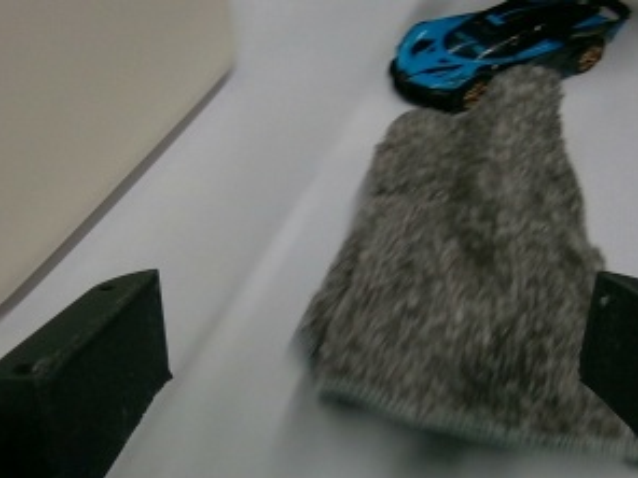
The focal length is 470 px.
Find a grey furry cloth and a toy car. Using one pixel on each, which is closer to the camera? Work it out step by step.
Grey furry cloth: at (445, 321), depth ≈ 16.7 cm
Toy car: at (548, 33), depth ≈ 28.4 cm
Compare the depths: 16.7 < 28.4
Answer: grey furry cloth
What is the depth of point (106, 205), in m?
0.241
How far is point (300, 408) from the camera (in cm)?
17.8
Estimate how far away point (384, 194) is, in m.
0.219
